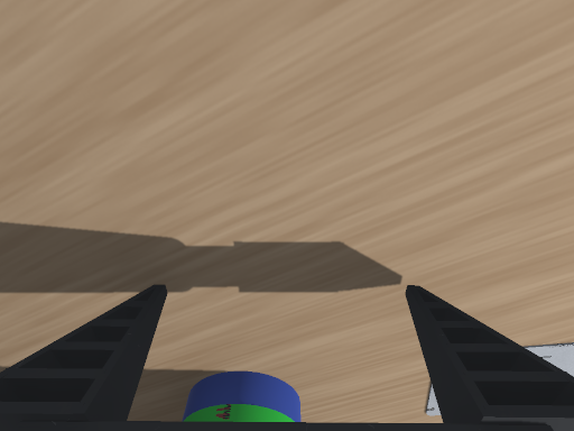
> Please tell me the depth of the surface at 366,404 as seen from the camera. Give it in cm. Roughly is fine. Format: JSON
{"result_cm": 17}
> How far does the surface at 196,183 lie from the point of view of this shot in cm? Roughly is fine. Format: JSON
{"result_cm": 10}
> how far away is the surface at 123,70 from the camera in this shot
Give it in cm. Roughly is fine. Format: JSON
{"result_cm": 8}
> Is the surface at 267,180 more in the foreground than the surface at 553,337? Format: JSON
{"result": true}
